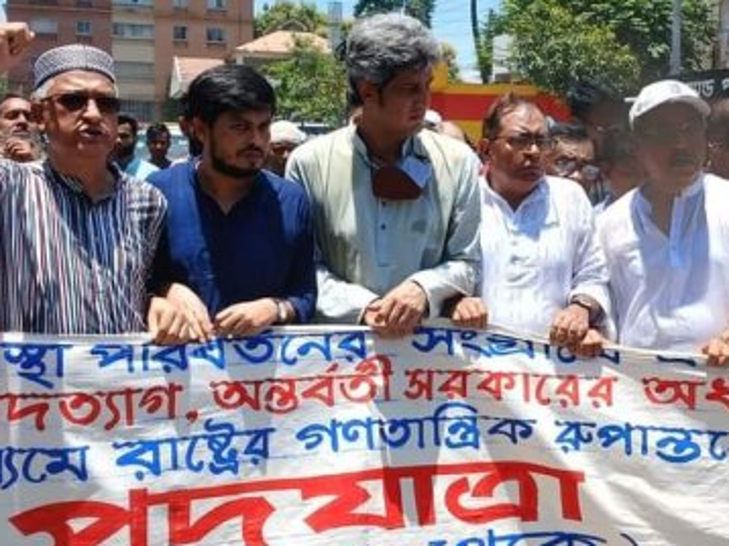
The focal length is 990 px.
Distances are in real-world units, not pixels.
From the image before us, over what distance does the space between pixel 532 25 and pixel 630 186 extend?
92.1 feet

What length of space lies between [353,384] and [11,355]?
0.84m

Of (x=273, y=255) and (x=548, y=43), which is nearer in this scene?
(x=273, y=255)

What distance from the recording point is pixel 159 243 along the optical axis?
2618 millimetres

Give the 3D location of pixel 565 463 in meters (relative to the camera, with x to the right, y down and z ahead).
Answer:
(0.53, 0.50, 2.62)

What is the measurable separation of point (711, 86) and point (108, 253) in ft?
83.1

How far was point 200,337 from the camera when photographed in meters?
2.49

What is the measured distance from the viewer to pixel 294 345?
2.56m

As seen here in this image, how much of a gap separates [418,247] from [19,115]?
2.68 meters

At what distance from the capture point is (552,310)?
2929 millimetres

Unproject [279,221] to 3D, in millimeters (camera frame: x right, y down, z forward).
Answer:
(-223, -139, 2639)

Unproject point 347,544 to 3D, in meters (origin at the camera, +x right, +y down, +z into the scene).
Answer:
(-0.04, 0.70, 2.57)

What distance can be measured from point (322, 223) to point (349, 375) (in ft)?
1.50

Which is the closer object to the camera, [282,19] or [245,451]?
[245,451]

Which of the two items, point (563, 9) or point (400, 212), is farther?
point (563, 9)

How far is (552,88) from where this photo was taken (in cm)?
3088

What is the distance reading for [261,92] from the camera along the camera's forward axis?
2.53 metres

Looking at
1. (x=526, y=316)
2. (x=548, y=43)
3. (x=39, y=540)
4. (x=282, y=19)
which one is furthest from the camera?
(x=282, y=19)

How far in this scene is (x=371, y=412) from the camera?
8.54 feet

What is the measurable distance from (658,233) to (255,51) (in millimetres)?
70715

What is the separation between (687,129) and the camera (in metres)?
2.90

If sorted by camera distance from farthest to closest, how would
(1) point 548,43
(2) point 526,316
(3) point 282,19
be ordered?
(3) point 282,19, (1) point 548,43, (2) point 526,316

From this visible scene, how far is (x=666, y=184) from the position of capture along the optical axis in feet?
9.62
